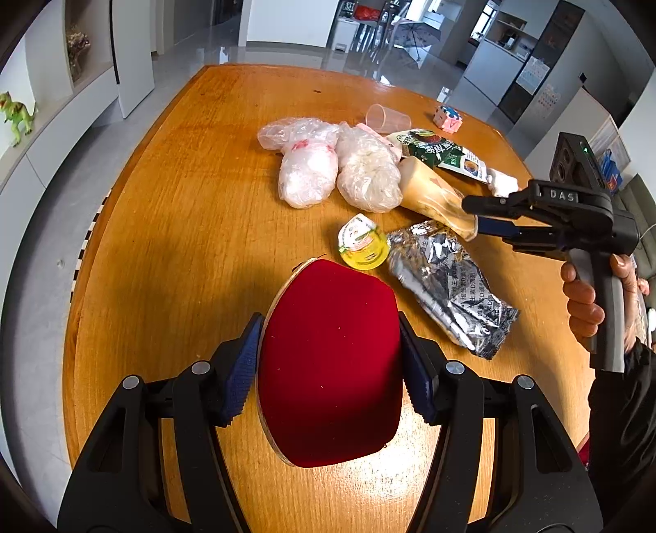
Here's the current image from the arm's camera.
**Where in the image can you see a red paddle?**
[330, 361]

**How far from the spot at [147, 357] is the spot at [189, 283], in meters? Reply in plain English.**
0.063 meters or so.

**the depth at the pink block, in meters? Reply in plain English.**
It's roughly 0.358 meters from the lens.

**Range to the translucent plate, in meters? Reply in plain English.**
I can't find the translucent plate in this picture.

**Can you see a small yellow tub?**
yes

